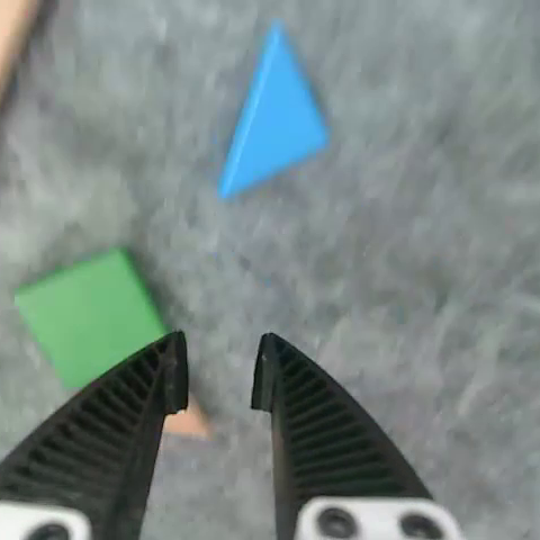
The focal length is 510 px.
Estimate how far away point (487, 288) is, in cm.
15.8
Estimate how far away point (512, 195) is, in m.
0.148
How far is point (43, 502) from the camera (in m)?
0.076
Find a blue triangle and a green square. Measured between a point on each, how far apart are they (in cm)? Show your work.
Blue triangle: at (276, 117), depth ≈ 13.2 cm
Green square: at (91, 314), depth ≈ 14.8 cm
Offset across the image ≈ 7.4 cm
Depth offset = 14.8 − 13.2 = 1.6 cm
Total distance = √(offset across the image² + depth offset²) = √(7.4² + 1.6²) = 7.6 cm
